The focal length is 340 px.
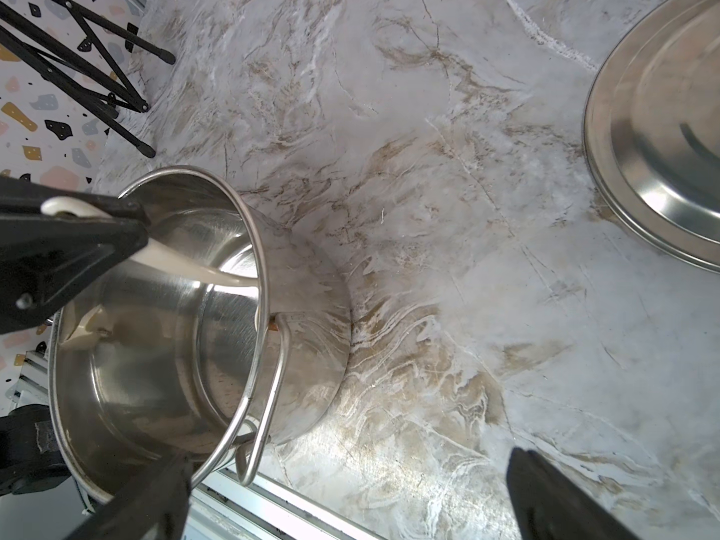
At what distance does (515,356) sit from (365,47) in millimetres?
404

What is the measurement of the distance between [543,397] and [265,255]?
265mm

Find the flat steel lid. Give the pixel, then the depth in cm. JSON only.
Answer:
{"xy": [712, 149], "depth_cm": 27.9}

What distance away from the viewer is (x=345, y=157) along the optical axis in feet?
1.425

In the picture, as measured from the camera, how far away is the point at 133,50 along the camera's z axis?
2.273ft

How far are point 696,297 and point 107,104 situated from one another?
2.928 ft

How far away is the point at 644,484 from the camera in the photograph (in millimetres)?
264

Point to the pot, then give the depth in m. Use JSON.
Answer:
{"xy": [170, 352], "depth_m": 0.419}

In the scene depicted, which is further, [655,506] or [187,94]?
[187,94]

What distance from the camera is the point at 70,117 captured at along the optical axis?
659 mm

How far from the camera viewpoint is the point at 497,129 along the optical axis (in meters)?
0.364

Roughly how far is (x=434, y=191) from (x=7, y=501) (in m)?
0.874

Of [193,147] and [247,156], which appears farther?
[193,147]

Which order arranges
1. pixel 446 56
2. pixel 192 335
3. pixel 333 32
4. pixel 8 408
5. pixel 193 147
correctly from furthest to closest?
1. pixel 8 408
2. pixel 193 147
3. pixel 333 32
4. pixel 192 335
5. pixel 446 56

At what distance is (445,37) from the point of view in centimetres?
41.1

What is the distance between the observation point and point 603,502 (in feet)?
0.890

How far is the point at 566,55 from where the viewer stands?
351mm

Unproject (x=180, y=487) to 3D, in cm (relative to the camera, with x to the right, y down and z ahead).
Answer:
(-4.8, 5.4, 8.8)

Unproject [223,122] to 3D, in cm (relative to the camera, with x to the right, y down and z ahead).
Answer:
(-22.0, -22.0, 54.1)
